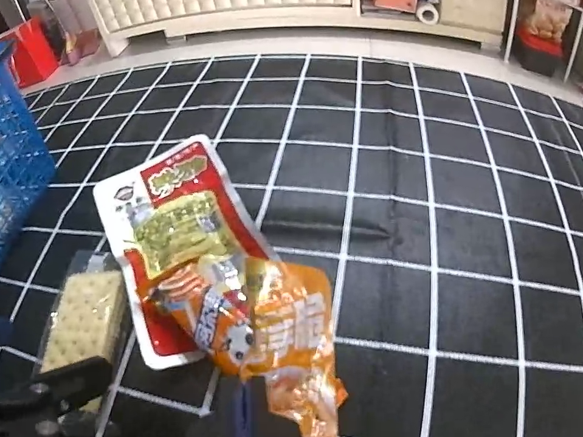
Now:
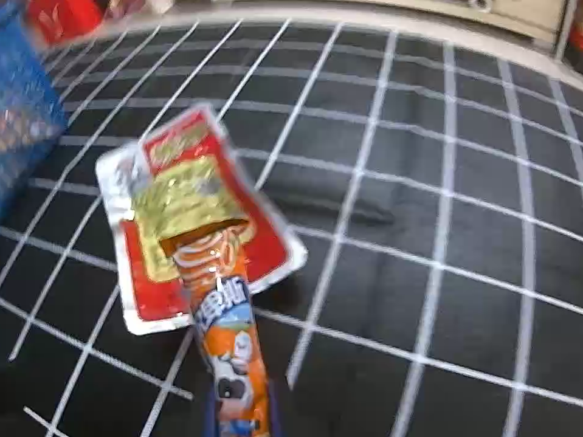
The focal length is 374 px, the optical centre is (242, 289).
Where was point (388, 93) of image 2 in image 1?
[363, 117]
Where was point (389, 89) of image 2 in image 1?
[364, 112]
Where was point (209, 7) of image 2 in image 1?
[164, 45]
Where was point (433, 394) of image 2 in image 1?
[449, 381]
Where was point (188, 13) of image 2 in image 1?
[145, 52]
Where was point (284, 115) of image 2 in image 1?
[273, 145]
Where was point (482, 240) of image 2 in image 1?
[466, 241]
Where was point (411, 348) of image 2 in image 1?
[426, 345]
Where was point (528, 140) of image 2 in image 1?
[494, 145]
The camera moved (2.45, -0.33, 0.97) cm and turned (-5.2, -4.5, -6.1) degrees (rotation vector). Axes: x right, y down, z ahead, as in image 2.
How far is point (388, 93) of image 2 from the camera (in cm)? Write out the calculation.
Same point in image 1: (363, 117)
Lens distortion: too large to triangulate
Depth ≈ 21.9 cm
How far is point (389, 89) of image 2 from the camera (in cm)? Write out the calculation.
Same point in image 1: (364, 112)
Lens distortion: too large to triangulate
Depth ≈ 22.1 cm
